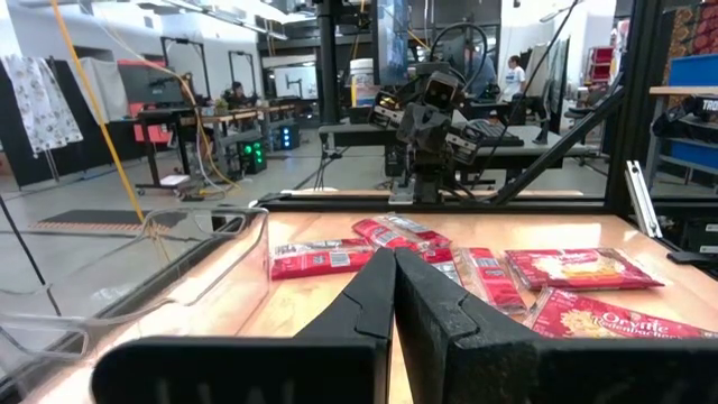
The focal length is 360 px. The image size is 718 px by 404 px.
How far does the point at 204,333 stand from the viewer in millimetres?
401

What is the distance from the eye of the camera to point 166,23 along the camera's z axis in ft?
15.60

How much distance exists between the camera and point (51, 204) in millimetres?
3989

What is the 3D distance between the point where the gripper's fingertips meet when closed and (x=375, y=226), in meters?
0.55

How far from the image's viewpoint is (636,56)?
620 millimetres

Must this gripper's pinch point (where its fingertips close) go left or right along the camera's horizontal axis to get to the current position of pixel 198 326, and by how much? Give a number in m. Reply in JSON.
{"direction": "left", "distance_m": 0.199}

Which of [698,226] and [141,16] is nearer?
[698,226]

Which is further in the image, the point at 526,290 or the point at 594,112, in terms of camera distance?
the point at 594,112

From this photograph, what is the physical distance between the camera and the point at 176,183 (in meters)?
4.27

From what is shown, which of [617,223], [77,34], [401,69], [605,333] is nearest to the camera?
[605,333]

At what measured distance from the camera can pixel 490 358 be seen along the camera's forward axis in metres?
0.04

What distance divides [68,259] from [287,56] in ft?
11.98

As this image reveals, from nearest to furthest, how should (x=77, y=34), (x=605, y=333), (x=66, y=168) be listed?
1. (x=605, y=333)
2. (x=77, y=34)
3. (x=66, y=168)

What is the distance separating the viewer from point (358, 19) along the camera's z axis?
1.16 metres

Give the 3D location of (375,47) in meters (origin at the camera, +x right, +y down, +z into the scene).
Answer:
(0.041, -0.480, 1.101)

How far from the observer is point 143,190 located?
4.30 m

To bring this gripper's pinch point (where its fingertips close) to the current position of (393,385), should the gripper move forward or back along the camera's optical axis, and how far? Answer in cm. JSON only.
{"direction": "forward", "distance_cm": 20.7}

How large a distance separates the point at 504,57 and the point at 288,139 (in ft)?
10.17

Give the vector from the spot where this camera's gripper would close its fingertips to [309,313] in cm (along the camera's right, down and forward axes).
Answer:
(-7.3, 10.9, 32.2)

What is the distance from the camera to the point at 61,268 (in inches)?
98.51

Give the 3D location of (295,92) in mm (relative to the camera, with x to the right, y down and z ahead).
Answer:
(-931, -1588, 5100)

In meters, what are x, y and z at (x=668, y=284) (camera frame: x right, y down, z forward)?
(0.384, 0.099, 0.450)

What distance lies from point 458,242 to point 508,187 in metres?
0.20

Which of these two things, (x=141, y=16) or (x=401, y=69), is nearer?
(x=401, y=69)

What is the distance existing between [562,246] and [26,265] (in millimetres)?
3405

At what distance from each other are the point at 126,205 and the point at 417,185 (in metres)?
4.01

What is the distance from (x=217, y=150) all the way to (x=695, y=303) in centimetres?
481.5
